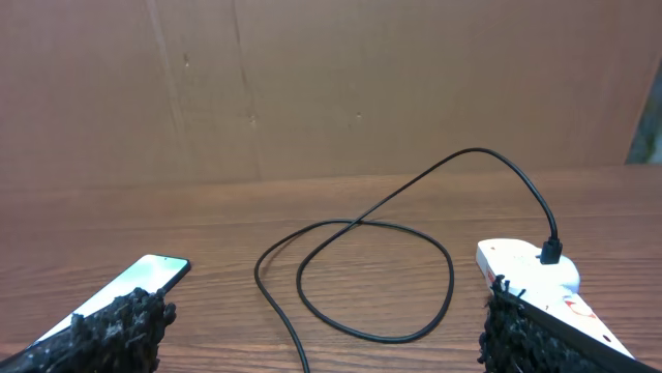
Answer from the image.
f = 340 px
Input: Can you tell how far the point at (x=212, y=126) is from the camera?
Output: 0.624m from the camera.
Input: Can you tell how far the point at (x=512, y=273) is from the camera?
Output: 0.294m from the camera.
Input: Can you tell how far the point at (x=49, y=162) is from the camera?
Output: 0.680m from the camera.
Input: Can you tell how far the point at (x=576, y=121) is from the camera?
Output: 0.572m from the camera.
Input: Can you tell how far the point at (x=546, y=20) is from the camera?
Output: 0.512m from the camera.
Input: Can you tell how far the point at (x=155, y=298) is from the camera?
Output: 0.090m from the camera.
